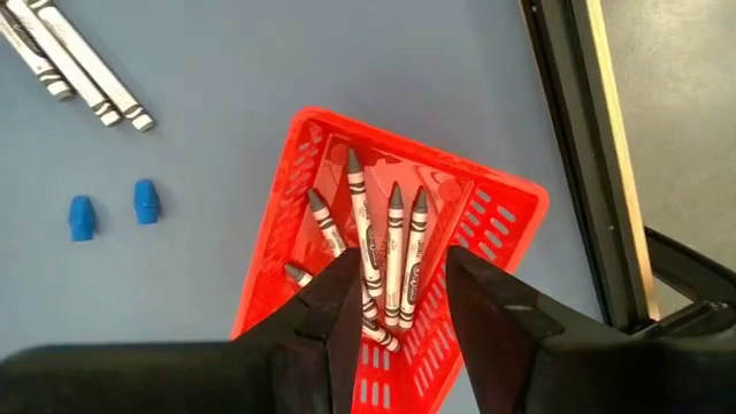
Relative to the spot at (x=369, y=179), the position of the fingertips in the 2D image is lower.
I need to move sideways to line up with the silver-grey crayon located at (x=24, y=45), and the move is 18 centimetres to the left.
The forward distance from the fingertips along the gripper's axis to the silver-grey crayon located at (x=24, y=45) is 10 centimetres.
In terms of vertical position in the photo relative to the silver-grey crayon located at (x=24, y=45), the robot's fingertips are further down.
